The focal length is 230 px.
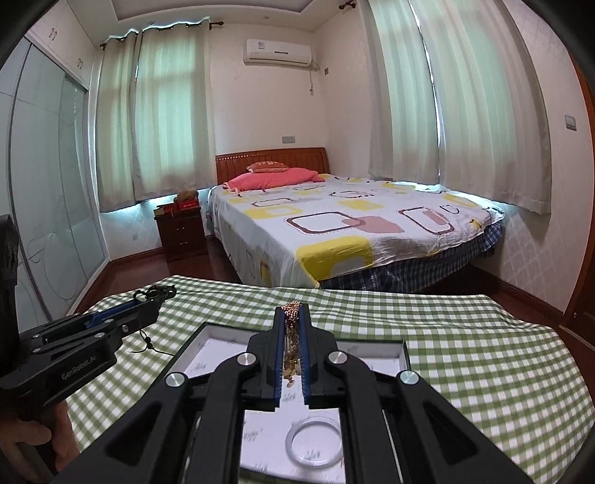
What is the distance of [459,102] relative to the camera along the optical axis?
41.86 inches

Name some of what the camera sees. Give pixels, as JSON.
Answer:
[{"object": "pale jade bangle", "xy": [314, 443]}, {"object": "gold chain necklace", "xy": [292, 349]}]

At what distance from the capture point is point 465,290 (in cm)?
119.8

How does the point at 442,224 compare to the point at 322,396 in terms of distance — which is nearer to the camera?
the point at 322,396

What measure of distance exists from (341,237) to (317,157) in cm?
243.5

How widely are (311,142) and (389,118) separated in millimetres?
1272

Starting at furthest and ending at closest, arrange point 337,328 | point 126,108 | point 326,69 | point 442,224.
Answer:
1. point 326,69
2. point 126,108
3. point 442,224
4. point 337,328

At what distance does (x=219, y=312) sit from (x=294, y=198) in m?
0.999

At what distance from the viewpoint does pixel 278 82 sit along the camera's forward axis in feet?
7.763

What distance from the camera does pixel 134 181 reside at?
72.59 inches

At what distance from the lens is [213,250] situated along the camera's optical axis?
2.236 meters

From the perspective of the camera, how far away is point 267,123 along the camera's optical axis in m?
2.488

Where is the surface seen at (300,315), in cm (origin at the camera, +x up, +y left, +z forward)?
(-3.6, -0.1, 10.9)

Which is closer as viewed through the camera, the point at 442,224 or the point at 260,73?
the point at 442,224

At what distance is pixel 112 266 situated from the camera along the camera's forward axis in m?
1.945

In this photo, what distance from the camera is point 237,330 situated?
348mm

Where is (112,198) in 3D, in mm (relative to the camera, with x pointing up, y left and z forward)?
(493, 1896, 1788)

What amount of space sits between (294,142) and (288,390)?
2.821 meters
